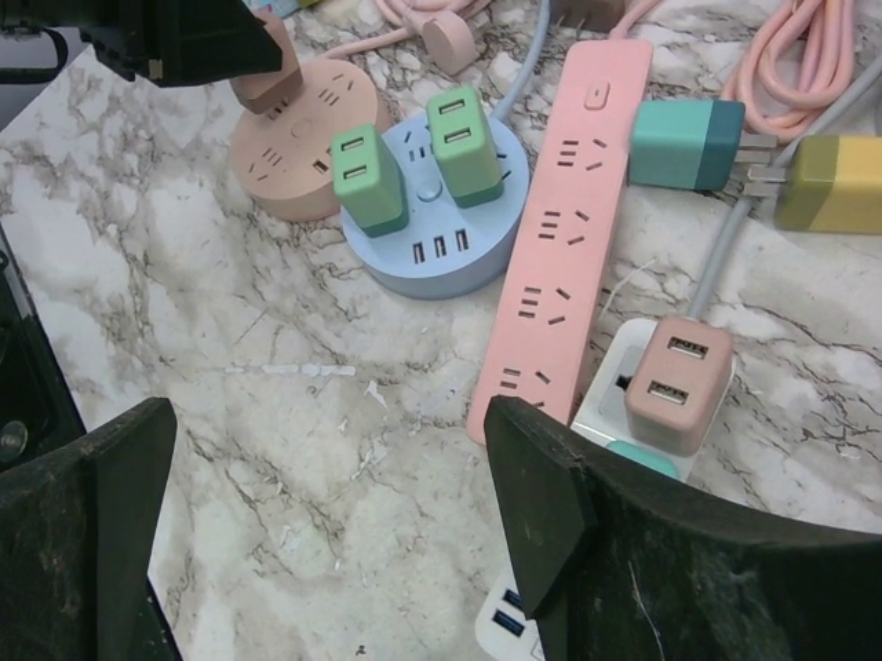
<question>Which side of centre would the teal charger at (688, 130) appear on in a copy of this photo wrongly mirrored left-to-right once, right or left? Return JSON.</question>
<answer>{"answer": "left"}</answer>
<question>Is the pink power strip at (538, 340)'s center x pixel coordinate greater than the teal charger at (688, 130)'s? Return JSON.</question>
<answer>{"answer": "no"}</answer>
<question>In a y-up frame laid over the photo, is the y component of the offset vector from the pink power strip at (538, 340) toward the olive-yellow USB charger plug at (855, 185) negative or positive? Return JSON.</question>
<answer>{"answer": "positive"}</answer>
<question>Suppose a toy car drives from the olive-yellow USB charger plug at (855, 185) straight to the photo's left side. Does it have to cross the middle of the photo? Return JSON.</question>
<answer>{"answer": "yes"}</answer>
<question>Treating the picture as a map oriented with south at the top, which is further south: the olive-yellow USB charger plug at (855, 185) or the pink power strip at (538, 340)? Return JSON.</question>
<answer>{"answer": "the olive-yellow USB charger plug"}</answer>
